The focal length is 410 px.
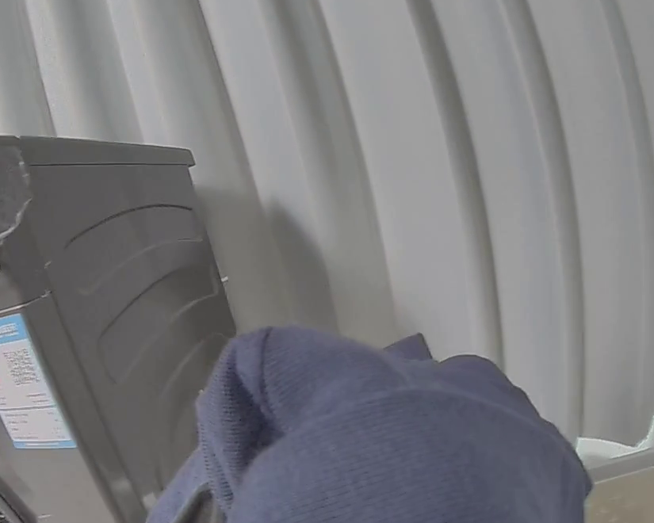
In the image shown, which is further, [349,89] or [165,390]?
[349,89]

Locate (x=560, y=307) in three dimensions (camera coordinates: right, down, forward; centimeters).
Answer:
(44.5, 8.4, 74.7)

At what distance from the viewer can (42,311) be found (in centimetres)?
24.4

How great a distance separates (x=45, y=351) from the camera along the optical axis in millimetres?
240

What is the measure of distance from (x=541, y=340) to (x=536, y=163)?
338mm

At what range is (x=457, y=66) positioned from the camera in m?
0.719

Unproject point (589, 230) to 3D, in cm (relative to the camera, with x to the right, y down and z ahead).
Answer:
(52.9, -6.1, 78.0)

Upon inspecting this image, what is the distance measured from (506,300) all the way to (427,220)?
240 mm

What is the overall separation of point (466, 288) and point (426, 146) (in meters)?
0.260

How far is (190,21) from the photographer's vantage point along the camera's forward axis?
27.80 inches

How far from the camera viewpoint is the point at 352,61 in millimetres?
737

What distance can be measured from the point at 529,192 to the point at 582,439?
0.611 meters

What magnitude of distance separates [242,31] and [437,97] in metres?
0.367

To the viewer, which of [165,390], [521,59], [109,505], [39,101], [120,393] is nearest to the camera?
[109,505]

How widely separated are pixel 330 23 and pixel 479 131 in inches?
13.56

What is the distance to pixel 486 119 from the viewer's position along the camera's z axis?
0.733m

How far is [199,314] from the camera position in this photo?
512mm

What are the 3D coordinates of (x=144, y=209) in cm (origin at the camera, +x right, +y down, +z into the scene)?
(-20.4, -6.0, 43.2)

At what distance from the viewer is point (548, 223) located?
0.722 meters

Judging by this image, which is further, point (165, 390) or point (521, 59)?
point (521, 59)

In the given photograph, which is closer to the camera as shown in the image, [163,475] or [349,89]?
[163,475]

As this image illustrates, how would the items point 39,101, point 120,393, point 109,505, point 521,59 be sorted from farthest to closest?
1. point 39,101
2. point 521,59
3. point 120,393
4. point 109,505

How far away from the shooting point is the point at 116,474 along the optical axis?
0.904 ft
